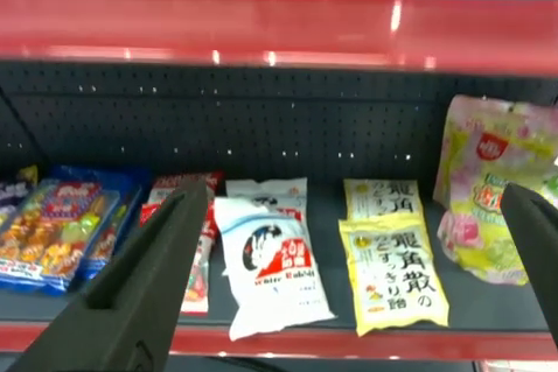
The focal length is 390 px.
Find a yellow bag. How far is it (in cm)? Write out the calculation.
Pixel: (388, 268)
Edge pixels: (350, 280), (433, 266)
Size in the image = sqrt((433 - 350)^2 + (280 - 266)^2) = 84 px
Real size: about 11.4 cm
Distance from the camera = focal length * real size / size in the image = 390 * 11.4 / 84 = 52.9 cm
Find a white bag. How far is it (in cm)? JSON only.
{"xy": [265, 262], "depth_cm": 50.0}
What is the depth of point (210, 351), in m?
0.48
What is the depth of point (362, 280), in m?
0.51
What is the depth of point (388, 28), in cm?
21.2
